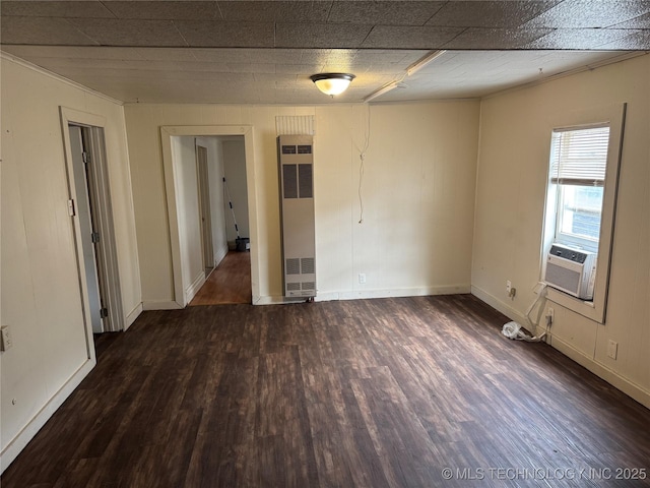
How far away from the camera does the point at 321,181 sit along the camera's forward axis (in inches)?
190

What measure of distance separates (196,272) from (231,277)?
774 mm

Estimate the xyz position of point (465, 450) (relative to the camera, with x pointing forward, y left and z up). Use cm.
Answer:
(238, -80, -118)

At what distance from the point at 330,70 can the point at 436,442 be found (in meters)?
2.59

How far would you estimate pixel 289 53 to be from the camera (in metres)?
2.54

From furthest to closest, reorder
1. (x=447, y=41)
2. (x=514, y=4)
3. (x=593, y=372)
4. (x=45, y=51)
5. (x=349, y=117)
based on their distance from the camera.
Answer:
1. (x=349, y=117)
2. (x=593, y=372)
3. (x=45, y=51)
4. (x=447, y=41)
5. (x=514, y=4)

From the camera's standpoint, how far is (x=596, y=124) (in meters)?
3.07

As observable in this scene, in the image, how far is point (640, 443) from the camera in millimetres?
2398

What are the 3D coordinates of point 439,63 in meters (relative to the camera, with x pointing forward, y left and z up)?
(2.92, -0.80, 1.26)

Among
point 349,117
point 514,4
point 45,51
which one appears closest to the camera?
point 514,4

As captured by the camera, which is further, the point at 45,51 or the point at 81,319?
the point at 81,319

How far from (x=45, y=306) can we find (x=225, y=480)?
5.46 ft

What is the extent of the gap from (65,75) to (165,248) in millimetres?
2110

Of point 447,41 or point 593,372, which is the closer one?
point 447,41

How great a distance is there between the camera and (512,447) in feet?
7.84

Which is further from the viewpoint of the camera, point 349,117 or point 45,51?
point 349,117

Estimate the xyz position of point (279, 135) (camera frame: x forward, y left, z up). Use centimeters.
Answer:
(461, 50, 120)

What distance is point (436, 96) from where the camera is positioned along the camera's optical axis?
14.8ft

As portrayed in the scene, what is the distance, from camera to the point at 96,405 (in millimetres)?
2896

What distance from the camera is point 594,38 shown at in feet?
6.82

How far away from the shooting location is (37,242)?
268 cm

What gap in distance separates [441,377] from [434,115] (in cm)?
301

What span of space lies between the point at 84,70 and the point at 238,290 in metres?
3.27
